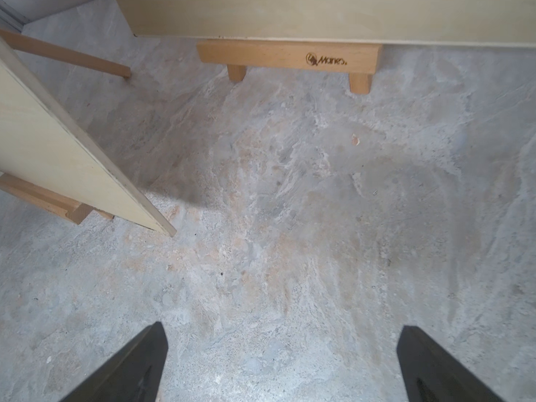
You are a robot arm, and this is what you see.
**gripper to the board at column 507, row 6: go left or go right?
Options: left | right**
right

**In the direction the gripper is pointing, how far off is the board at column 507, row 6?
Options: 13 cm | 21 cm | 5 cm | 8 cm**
13 cm

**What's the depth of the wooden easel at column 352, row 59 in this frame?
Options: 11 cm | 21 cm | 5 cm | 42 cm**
21 cm

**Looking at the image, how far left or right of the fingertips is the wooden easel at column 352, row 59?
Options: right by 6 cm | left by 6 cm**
right by 6 cm

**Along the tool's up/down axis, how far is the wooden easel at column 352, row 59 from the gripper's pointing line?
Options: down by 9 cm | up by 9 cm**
up by 9 cm

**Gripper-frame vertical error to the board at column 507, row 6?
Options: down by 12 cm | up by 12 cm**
up by 12 cm

